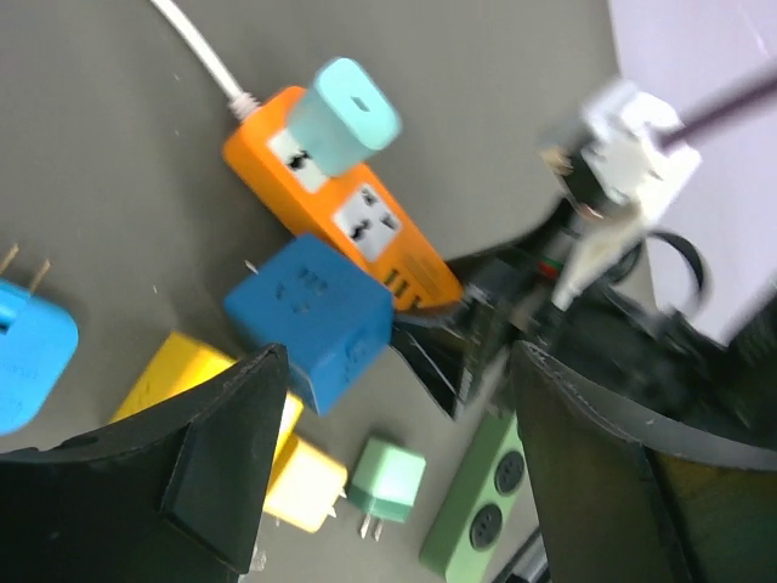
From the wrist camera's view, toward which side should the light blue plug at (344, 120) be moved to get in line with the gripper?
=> right
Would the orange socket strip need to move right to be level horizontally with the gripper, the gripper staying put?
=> yep
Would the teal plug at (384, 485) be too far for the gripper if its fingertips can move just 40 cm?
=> nope
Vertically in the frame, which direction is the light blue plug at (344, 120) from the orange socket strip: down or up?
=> up
